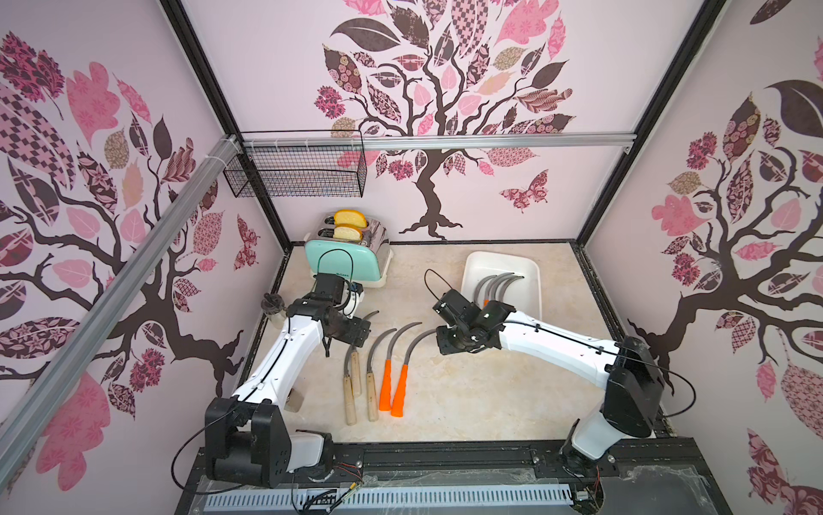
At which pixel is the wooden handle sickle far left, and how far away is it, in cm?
(350, 407), 83.6 cm
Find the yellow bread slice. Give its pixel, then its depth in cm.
(345, 215), 101.7 cm
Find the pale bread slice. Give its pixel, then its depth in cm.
(346, 232), 99.8 cm
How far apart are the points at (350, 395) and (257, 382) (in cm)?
43.6
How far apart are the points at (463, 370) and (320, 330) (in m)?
0.490
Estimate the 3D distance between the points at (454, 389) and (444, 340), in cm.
22.5
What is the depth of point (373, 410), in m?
0.819
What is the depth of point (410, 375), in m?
0.899
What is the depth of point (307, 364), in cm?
92.3
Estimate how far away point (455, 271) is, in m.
1.157
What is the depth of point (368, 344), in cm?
96.5
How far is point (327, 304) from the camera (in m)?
0.604
